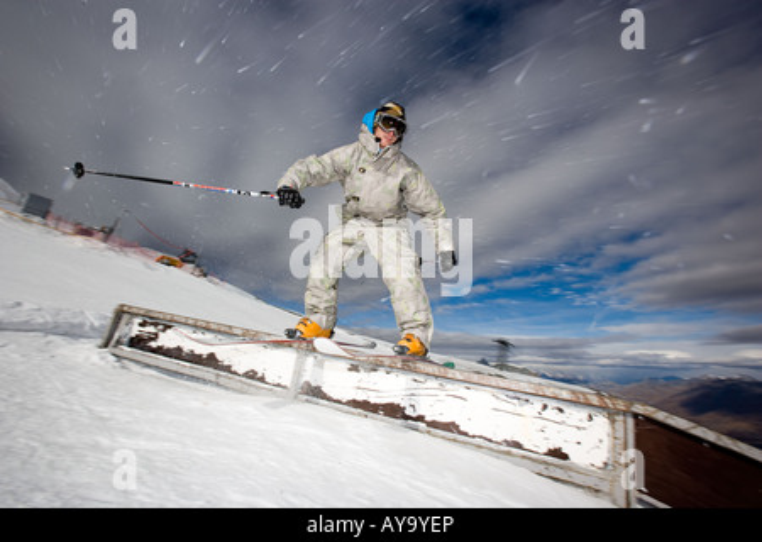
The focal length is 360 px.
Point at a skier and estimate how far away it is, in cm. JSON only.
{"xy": [373, 227], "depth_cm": 233.6}
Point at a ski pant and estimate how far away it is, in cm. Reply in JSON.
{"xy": [392, 273], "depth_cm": 220.5}
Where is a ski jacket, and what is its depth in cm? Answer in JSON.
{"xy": [375, 185], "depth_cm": 233.5}
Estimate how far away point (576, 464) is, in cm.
139.4
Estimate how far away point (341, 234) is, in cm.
236.0
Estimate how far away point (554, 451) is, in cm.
143.0
